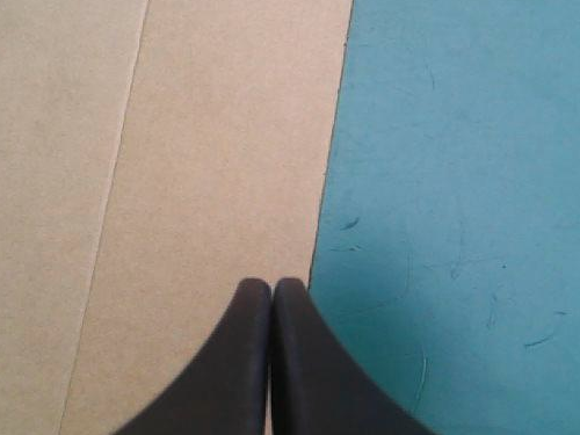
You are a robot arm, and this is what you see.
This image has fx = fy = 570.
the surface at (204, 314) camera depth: 0.25 meters
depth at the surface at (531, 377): 0.24 meters
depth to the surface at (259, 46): 0.26 meters
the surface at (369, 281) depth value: 0.25 meters
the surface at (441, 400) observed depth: 0.24 meters
